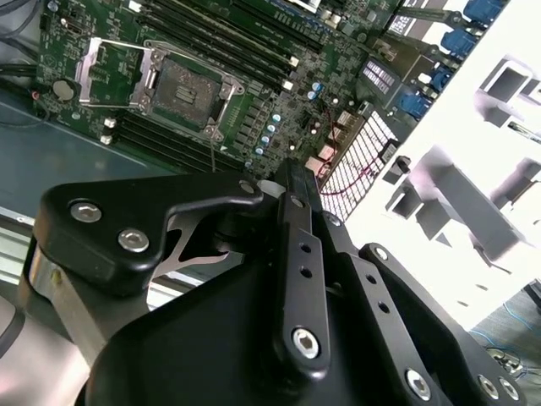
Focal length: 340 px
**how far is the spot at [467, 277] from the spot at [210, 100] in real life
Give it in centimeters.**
43.0 cm

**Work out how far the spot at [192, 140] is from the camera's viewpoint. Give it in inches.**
14.2 in

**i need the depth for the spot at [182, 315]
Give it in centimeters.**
6.5 cm

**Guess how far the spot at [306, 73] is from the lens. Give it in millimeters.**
321 mm

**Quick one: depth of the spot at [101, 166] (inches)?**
13.3 in

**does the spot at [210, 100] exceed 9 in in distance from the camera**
Yes

